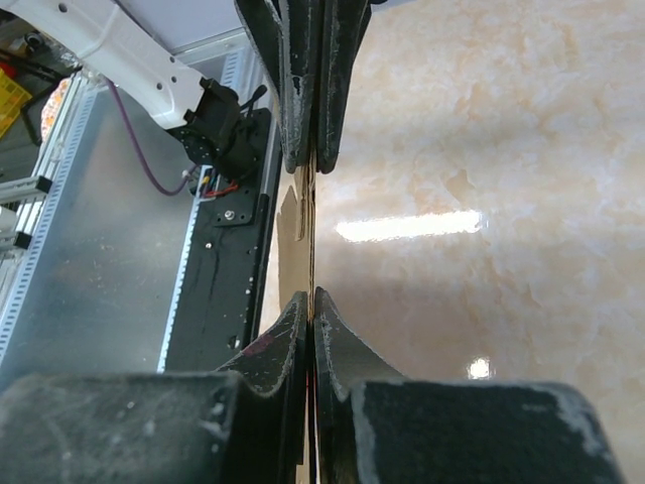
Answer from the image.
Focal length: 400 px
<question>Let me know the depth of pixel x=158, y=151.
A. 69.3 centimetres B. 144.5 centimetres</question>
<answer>A</answer>
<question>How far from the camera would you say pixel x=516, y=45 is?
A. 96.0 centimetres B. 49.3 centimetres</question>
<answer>B</answer>
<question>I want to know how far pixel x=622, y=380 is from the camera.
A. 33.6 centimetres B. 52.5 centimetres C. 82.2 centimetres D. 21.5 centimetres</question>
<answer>A</answer>
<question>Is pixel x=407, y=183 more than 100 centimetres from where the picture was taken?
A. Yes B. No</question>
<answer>B</answer>
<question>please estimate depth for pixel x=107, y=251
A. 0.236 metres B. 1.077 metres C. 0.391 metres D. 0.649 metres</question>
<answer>D</answer>
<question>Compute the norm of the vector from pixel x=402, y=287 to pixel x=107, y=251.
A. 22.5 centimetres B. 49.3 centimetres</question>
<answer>B</answer>
